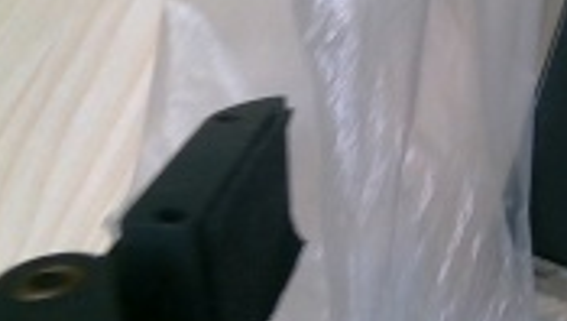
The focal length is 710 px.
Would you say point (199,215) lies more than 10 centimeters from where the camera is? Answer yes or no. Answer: no
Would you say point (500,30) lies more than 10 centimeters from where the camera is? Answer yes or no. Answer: yes
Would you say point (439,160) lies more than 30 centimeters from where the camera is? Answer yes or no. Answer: no
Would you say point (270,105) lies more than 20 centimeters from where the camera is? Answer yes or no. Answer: no
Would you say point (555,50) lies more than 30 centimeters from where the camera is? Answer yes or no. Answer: no
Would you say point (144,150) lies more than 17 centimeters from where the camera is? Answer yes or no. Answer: yes
